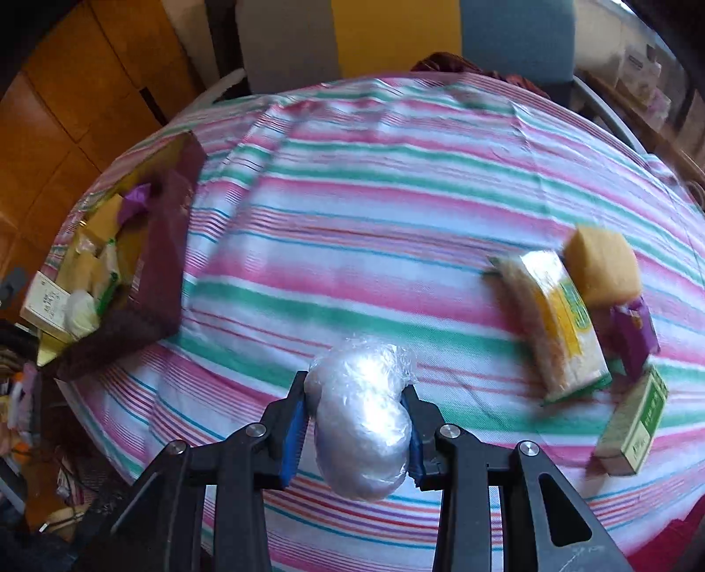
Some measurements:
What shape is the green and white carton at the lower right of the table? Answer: A small rectangular box.
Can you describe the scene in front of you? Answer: I'm looking down at a table covered with a striped cloth in white, pink, green and blue. My gripper has a shiny, clear-wrapped bundle between its fingers, and a few packaged items lie on the right. An open box of small items sits on the left, and a chair with a grey, yellow and blue back is at the far side.
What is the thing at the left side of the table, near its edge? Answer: It is an open dark reddish box with several small items inside.
How much distance separates the camera from pixel (242, 117)? Answer: 0.338 metres
Which has the larger distance to the camera, the striped cloth at pixel (353, 211) or the point at pixel (555, 326)? Answer: The striped cloth
camera to pixel (190, 387) distance pls Answer: 0.163 metres
